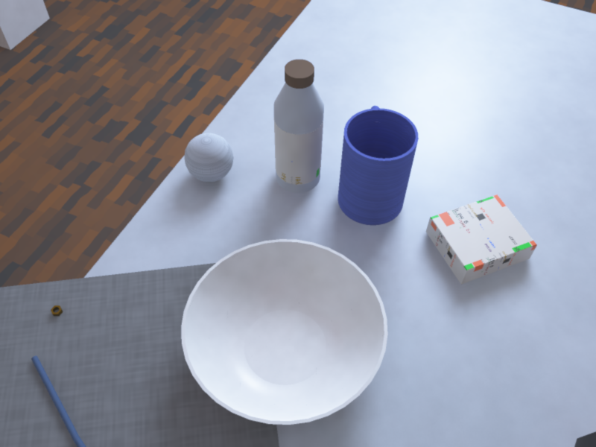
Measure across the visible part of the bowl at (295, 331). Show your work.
True size ≈ 18.6 cm
Endpoints: (181, 331), (387, 331)
Apparent size = 387 - 181 = 206 px
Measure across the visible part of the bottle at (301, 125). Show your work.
True size ≈ 5.1 cm
Endpoints: (274, 125), (322, 125)
Apparent size = 322 - 274 = 48 px
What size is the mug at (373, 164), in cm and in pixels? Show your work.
True size ≈ 12.9 cm
Endpoints: (360, 222), (387, 108)
Apparent size = √((387 - 360)² + (222 - 108)²) = 117 px
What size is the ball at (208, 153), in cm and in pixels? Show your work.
True size ≈ 5.4 cm
Endpoints: (208, 133), (208, 181)
Apparent size = 181 - 133 = 48 px
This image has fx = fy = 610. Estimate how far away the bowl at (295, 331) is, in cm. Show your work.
Distance = focal length · true size / apparent size = 610 · 18.6 / 206 = 55.1 cm
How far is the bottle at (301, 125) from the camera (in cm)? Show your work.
Distance = focal length · true size / apparent size = 610 · 5.1 / 48 = 64.8 cm
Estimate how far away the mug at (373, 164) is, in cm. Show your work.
Distance = focal length · true size / apparent size = 610 · 12.9 / 117 = 67.3 cm
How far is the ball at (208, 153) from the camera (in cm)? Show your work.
Distance = focal length · true size / apparent size = 610 · 5.4 / 48 = 68.6 cm
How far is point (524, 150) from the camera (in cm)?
76.4
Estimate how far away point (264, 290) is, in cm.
62.1
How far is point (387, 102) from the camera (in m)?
0.816
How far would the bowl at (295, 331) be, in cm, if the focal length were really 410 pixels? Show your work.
Distance = focal length · true size / apparent size = 410 · 18.6 / 206 = 37.0 cm
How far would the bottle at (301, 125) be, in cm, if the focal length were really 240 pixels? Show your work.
Distance = focal length · true size / apparent size = 240 · 5.1 / 48 = 25.5 cm
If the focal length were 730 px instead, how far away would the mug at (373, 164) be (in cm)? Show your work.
Distance = focal length · true size / apparent size = 730 · 12.9 / 117 = 80.5 cm
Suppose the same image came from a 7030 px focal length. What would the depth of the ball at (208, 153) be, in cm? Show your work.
Distance = focal length · true size / apparent size = 7030 · 5.4 / 48 = 790.9 cm
